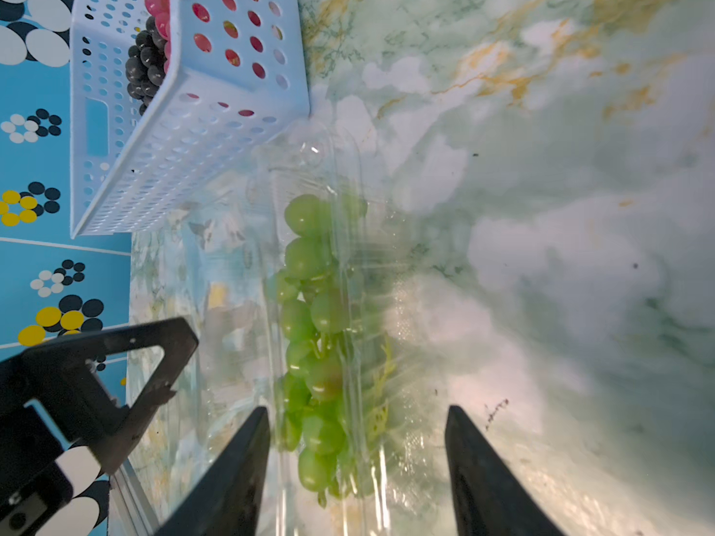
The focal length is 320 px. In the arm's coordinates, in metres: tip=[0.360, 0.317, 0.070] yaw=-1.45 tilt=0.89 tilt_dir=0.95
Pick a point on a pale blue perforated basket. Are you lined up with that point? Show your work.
Pale blue perforated basket: pixel (222, 107)
Spot straight below the gripper: (444, 377)
Gap right in the image ≈ -0.099 m
Gap up in the image ≈ 0.124 m
Image right, in the arm's axes = (cos(yaw), sin(yaw)) = (cos(-1.45), sin(-1.45)) = (0.121, -0.993)
Image up, in the arm's axes = (-sin(yaw), cos(yaw)) = (0.993, 0.121)
Move = gap right * image right + gap up * image up = -0.099 * (0.121, -0.993) + 0.124 * (0.993, 0.121) = (0.111, 0.113) m
Goal = tip + move = (0.360, 0.317) + (0.111, 0.113) = (0.471, 0.430) m
Distance to move = sqrt(0.111^2 + 0.113^2) = 0.158 m
Lined up (within 0.02 m)? 0.158 >= 0.02, so no
